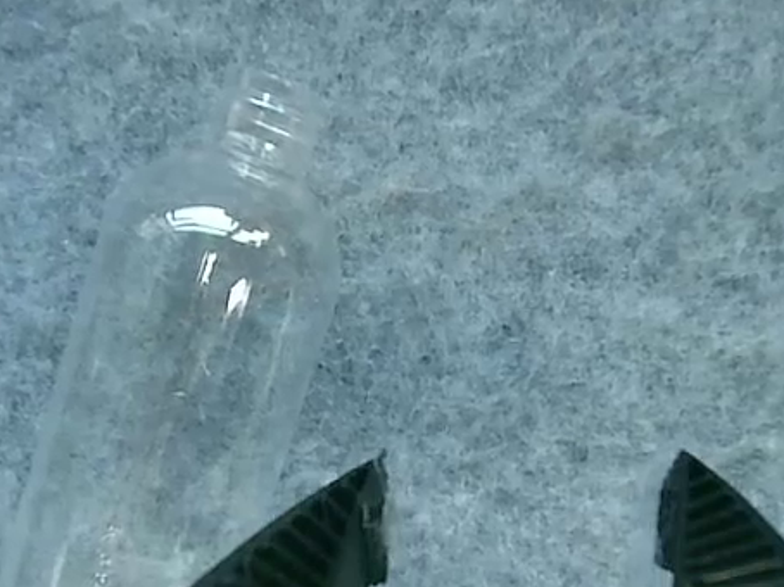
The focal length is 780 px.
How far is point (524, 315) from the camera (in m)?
0.15
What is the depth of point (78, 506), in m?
0.16
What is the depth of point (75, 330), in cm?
16.1
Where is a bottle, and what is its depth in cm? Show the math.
Position in the image: (209, 292)
Edges: (63, 358), (291, 428)
Size in the image = √((291 − 63)² + (428 − 358)²) = 239 px
Real size ≈ 5.0 cm
Depth = focal length × real size / size in the image = 780 × 5.0 / 239 = 16.3 cm
